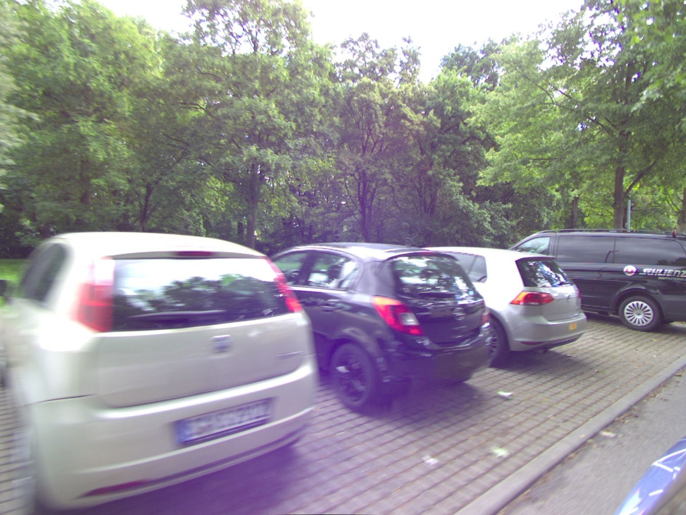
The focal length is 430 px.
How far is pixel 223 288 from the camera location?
9.32ft

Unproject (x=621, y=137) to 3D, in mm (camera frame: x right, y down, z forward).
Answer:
(7144, -2973, 11221)

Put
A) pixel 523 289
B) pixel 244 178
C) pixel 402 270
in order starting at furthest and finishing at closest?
pixel 244 178 > pixel 523 289 > pixel 402 270

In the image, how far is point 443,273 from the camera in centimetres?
468

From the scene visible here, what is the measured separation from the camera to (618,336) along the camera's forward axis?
24.8 feet

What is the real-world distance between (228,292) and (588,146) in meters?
11.1

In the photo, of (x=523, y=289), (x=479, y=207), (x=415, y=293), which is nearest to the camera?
(x=415, y=293)

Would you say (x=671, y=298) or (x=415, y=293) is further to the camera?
(x=671, y=298)

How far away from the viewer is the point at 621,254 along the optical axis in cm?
881

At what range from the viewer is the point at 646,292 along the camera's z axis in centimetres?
861

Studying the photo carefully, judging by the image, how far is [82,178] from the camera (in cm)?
1829

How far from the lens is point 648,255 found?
8.43 meters

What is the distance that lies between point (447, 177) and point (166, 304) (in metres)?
20.2

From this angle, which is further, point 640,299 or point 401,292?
point 640,299

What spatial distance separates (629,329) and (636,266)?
1.23 m

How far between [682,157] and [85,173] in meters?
21.0

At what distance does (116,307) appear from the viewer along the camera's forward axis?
12.9ft

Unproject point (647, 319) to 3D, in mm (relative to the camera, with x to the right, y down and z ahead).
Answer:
(5850, 1157, 8475)

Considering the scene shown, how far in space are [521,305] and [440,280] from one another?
47.0 inches

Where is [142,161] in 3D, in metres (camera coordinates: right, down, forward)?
(-8.85, -4.07, 18.38)

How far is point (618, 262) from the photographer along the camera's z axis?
346 inches

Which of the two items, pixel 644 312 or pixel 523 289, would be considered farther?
pixel 644 312

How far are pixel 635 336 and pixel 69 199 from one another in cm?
1962
